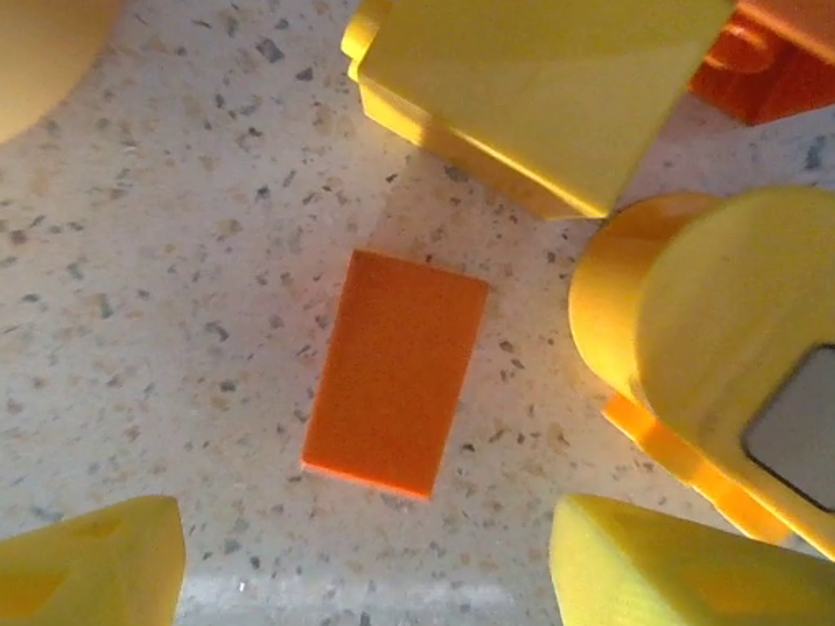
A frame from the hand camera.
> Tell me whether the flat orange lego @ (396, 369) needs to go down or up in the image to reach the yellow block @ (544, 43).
up
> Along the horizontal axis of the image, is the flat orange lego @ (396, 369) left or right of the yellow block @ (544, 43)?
left
